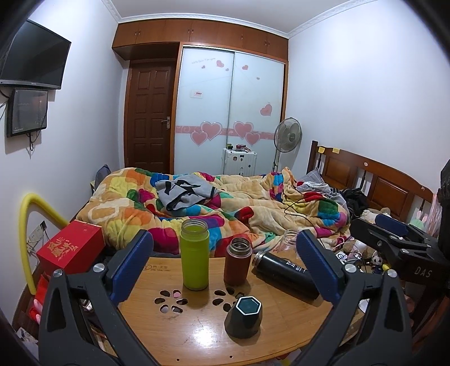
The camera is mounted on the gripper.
Width of the green bottle seen at <195, 255> please. In centimetres, please. Digits only. 6.0
How far are the shorter brown bottle seen at <238, 261> and the black flask seen at <285, 274> from each other? In centimetres, please. Digits only. 13.8
